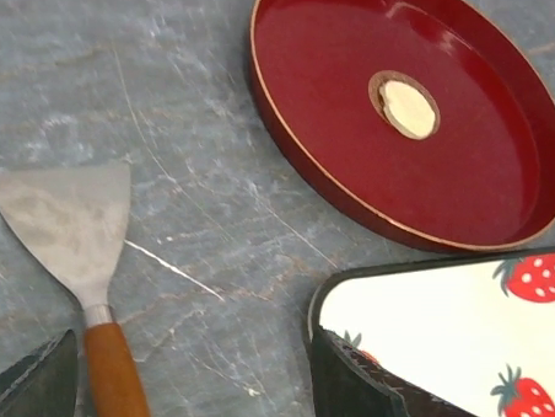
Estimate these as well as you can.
[request] Could you tell me how far to the left or right the dough @ (410, 113) is from the fingers?
[reply] Right: 17.6 centimeters
[request] State the lateral offset of the spatula @ (63, 206) with respect to the gripper tips.
[reply] Left: 8.1 centimeters
[request] Going 70 centimeters along the direction the fingers point: short of the dough @ (410, 113) still? Reply YES or NO.
[reply] NO
[request] Please estimate how far the spatula @ (63, 206) lies ahead of the gripper tips along its pointing axis.
[reply] 15.5 centimeters
